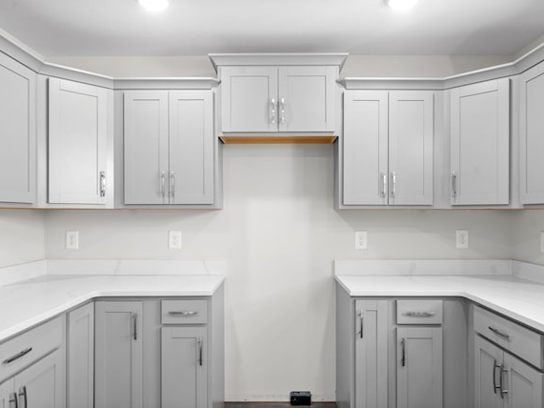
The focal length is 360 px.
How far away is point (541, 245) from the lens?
228cm

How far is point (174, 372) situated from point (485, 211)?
236 centimetres

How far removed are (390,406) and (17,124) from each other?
2.60 meters

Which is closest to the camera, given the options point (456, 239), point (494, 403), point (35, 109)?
point (494, 403)

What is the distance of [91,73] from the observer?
228 centimetres

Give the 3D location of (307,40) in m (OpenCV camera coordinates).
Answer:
(0.23, -1.07, 2.36)

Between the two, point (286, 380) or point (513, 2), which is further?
point (286, 380)

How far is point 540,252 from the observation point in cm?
229

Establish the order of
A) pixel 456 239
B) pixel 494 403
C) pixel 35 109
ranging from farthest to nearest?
pixel 456 239 > pixel 35 109 > pixel 494 403

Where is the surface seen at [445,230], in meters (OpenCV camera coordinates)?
(1.27, 0.19, 2.61)

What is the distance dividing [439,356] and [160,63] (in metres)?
2.69

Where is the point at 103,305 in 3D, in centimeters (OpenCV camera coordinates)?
(-97, 58, 209)

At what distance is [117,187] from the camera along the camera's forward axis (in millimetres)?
2361

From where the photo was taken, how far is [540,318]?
1491mm

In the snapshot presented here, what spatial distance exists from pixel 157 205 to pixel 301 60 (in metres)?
1.31

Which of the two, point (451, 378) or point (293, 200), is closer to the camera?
point (451, 378)

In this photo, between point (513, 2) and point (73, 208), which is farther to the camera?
point (73, 208)

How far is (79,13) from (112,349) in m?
1.93

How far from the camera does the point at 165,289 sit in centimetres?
211

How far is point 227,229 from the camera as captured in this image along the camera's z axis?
265cm

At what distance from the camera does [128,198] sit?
235cm

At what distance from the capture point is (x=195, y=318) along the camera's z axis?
208 centimetres

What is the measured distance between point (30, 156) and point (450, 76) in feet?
8.85
